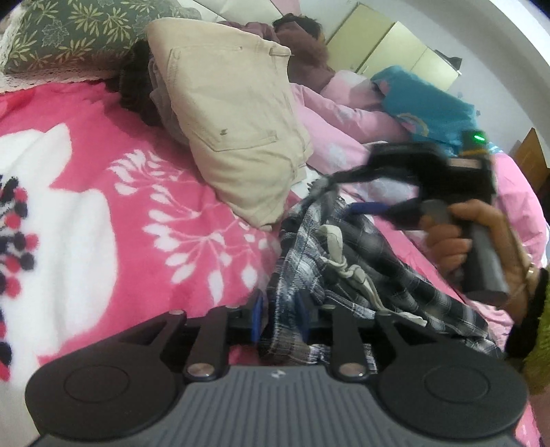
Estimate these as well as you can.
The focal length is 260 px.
The front-to-back separation from the surface at (x=241, y=148) back to the surface at (x=374, y=68) is 1.48 m.
The vector from the surface at (x=275, y=30) to the folded beige trousers near (x=233, y=137) has a length of 0.91 m.
Between the pink flowered blanket near (x=102, y=213) and the surface at (x=264, y=198), the object deeper in the scene is the surface at (x=264, y=198).
From the camera's viewpoint, the farther of the folded beige trousers near (x=233, y=137) and the surface at (x=275, y=30) is the surface at (x=275, y=30).
Along the camera's viewing axis, the surface at (x=348, y=48) is 1.74 m out.
From where the picture was taken, the surface at (x=177, y=236) is about 0.17 m away.
